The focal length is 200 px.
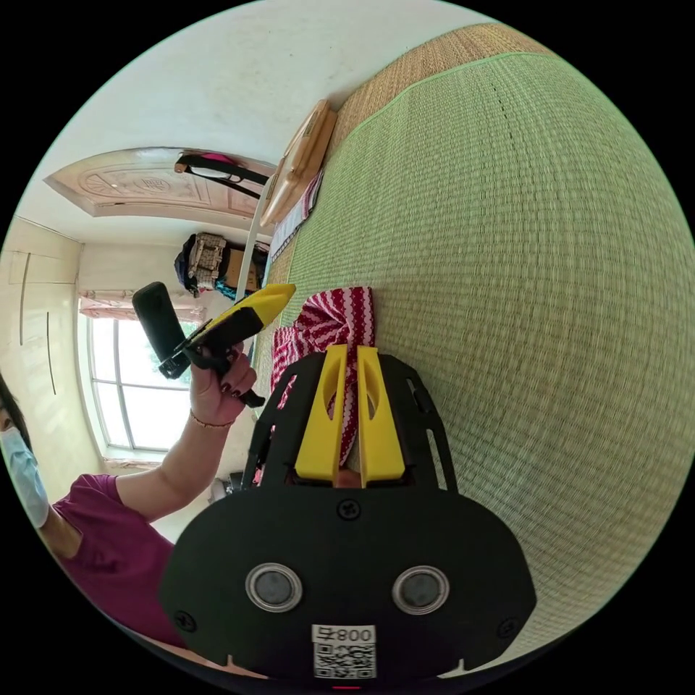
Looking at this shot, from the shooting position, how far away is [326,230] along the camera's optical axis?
0.949ft

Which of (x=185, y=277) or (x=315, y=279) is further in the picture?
(x=185, y=277)

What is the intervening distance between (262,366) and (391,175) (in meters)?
0.57

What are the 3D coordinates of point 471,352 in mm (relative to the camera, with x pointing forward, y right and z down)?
(110, 73, -1)

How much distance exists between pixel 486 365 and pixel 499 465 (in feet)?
0.19

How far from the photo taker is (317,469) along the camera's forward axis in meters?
0.06

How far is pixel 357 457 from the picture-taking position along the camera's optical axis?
0.623ft

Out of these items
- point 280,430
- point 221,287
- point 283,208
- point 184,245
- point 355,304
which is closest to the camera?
point 280,430

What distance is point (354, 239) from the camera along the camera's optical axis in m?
0.22

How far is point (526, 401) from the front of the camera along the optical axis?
8.1 centimetres

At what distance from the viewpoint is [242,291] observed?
2.215 feet

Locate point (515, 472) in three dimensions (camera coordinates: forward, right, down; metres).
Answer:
(0.078, 0.091, 0.065)

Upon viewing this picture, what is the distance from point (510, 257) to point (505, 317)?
3.6 cm

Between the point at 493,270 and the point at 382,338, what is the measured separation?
0.341ft

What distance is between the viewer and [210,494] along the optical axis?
2.36m

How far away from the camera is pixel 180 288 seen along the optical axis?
1.78 meters

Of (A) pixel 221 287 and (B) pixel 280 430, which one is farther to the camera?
(A) pixel 221 287

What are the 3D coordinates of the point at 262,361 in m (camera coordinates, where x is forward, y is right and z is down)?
(0.588, -0.271, 0.024)

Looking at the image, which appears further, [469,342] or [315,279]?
[315,279]

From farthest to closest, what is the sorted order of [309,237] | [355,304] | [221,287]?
[221,287]
[309,237]
[355,304]

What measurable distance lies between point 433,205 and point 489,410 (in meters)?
0.15

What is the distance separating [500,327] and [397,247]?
0.368 feet

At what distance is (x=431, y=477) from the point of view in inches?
2.24
